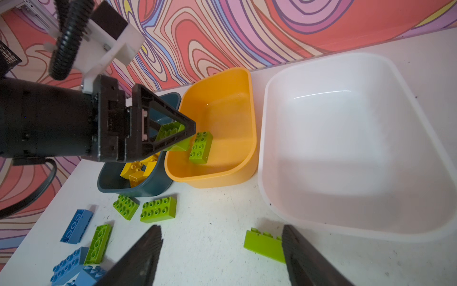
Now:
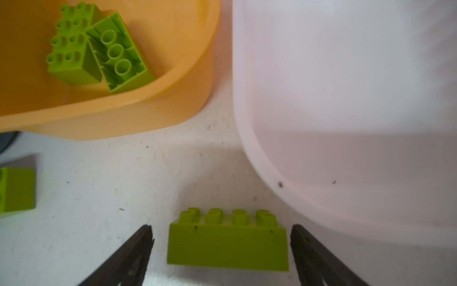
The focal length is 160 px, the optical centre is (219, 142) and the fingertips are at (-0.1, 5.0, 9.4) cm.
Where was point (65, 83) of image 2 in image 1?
[192, 163]
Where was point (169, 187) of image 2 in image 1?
[233, 215]
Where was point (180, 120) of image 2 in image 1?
[241, 181]
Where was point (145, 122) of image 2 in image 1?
[227, 181]
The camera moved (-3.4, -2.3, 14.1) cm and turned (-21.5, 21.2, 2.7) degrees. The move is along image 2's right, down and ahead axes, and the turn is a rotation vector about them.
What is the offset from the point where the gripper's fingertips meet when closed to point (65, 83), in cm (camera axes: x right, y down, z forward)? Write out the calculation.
Same point in image 1: (192, 163)
Lens distortion: small
Corrected for the turn = (192, 163) rotated by (21.5, -21.2, -2.7) degrees = (121, 103)
Disparity in x = 121 - 65 = 56 px
Pixels from centre = 121 - 219 = -98 px
Depth = (focal length * move right - pixels from centre * move ahead) / disparity = (160 * (-3.4) - (-98) * 14.1) / 56 = (-544 - (-1381.8)) / 56 = 837.8 / 56 = 15.0 cm
Right of the camera: about -14.4 cm
Down from the camera: about -5.2 cm
Offset = (right, down, depth) - fingertips = (-14.4, -5.2, 15.0) - (-0.1, 5.0, 9.4) = (-14.3, -10.2, 5.6) cm
Between the fingers? no
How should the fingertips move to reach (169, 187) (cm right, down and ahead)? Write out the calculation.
Same point in image 1: (233, 215)
Lens distortion: small, but non-square pixels can throw off triangulation
Depth by eye: about 12.5 cm
Right of the camera: about -3.9 cm
Down from the camera: about 3.3 cm
Offset = (right, down, depth) - fingertips = (-3.9, 3.3, 12.5) - (-0.1, 5.0, 9.4) = (-3.8, -1.7, 3.1) cm
Between the fingers? no
